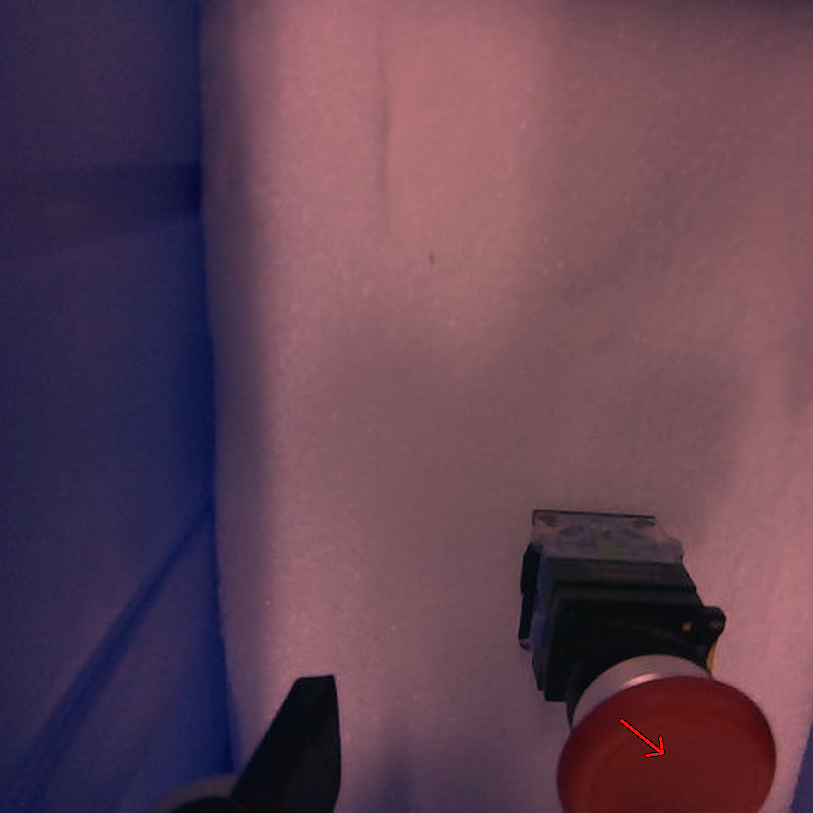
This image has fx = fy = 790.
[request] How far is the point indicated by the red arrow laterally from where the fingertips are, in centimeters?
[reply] 1.3 centimeters right
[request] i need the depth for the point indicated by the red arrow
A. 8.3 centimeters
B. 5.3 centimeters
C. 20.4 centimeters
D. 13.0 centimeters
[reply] D
